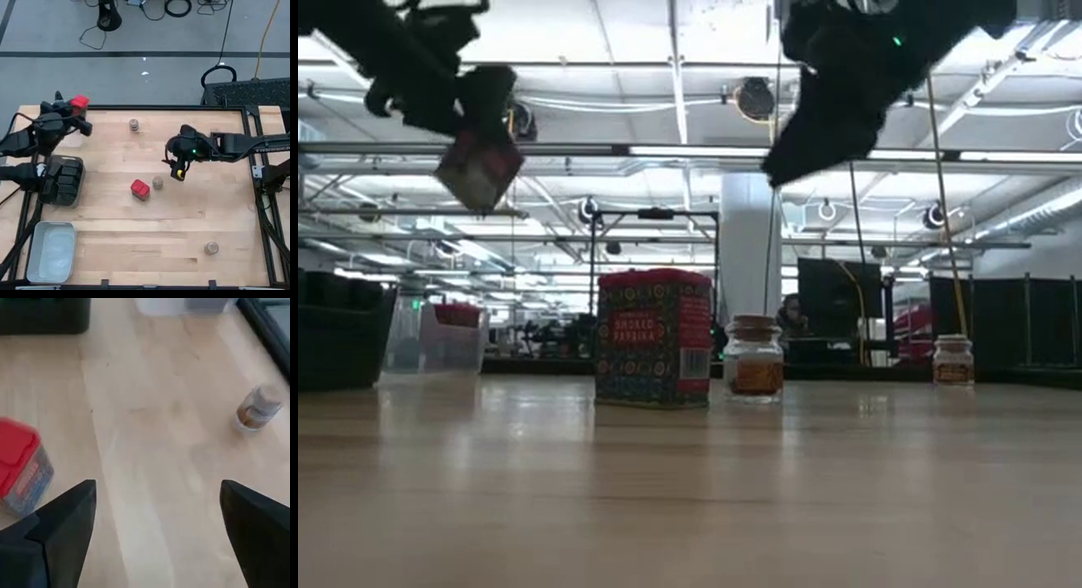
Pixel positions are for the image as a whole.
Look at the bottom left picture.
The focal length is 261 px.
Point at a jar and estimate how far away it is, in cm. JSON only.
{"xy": [257, 407], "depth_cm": 30.9}
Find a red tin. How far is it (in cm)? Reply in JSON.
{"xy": [2, 465], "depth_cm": 20.6}
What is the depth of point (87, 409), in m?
0.34
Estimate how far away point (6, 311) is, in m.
0.35
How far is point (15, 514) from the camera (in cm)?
24.6
